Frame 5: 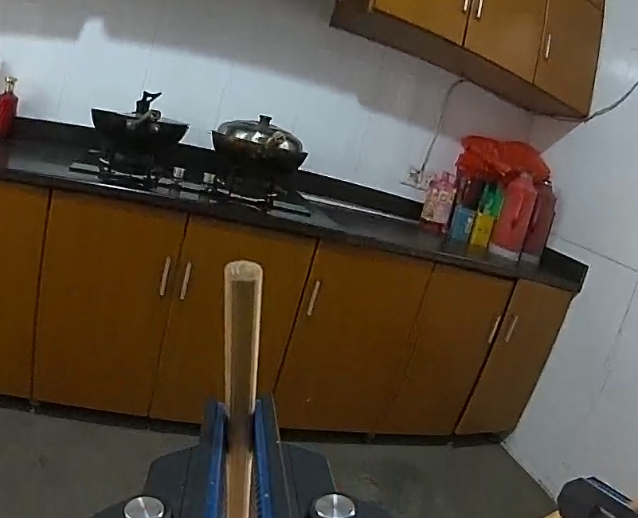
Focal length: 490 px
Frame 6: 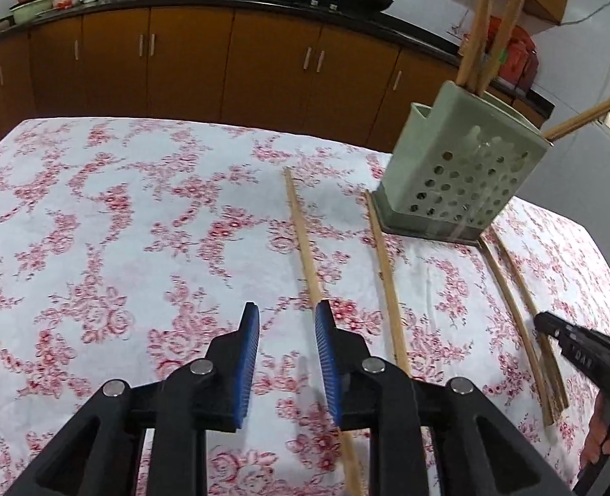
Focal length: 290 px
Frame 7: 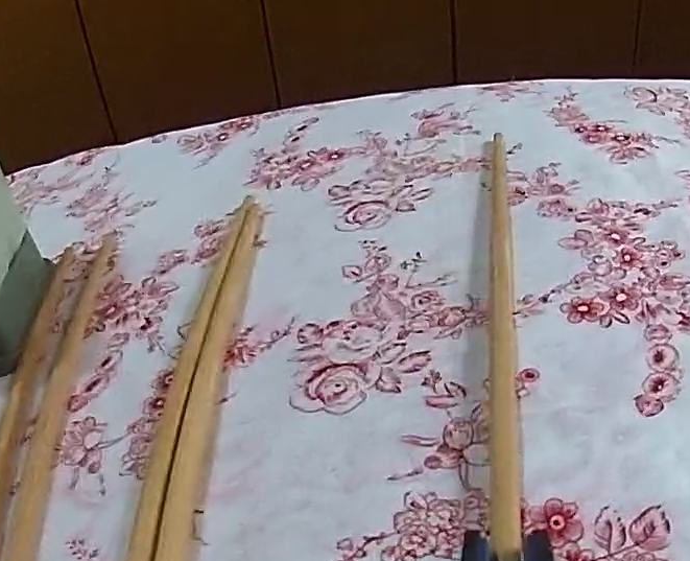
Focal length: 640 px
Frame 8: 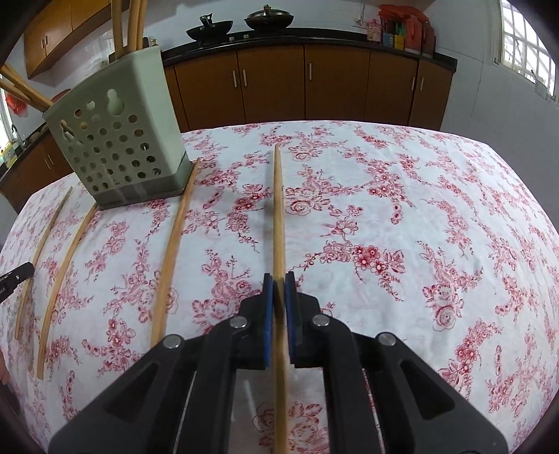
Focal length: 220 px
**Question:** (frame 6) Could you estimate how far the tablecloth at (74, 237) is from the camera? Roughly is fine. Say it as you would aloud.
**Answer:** Seventeen centimetres

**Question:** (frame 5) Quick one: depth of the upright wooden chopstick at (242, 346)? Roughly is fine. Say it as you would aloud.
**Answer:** Ten centimetres

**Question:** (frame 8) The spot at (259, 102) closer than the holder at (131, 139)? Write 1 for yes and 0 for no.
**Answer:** 0

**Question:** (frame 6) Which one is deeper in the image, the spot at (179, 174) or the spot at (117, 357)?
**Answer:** The spot at (179, 174)

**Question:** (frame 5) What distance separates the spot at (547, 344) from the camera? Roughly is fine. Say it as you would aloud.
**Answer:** One hundred ninety-one centimetres

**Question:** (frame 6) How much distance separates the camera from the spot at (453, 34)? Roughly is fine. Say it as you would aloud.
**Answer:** One hundred forty-three centimetres

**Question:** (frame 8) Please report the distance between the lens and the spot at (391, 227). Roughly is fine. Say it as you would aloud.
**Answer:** Sixteen centimetres

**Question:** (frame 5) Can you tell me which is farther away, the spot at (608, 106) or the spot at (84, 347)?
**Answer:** The spot at (608, 106)

